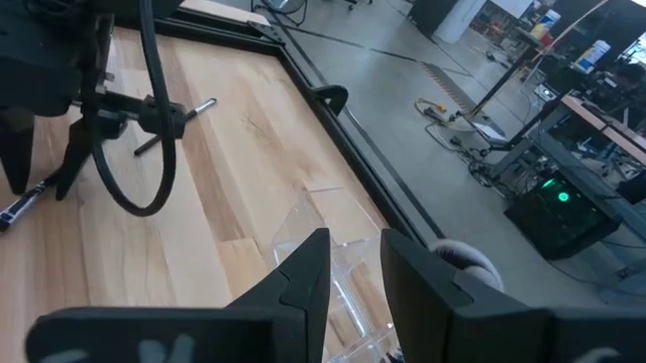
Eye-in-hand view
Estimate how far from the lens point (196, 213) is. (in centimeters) 31cm, roughly.
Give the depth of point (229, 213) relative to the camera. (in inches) Point (229, 213) sits about 13in away.
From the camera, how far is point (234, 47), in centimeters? It's 57cm away.
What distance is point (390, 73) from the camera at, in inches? The camera is 136in from point (390, 73).
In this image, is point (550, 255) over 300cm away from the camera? Nope
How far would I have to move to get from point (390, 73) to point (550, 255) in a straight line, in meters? Best guess: 2.23m.
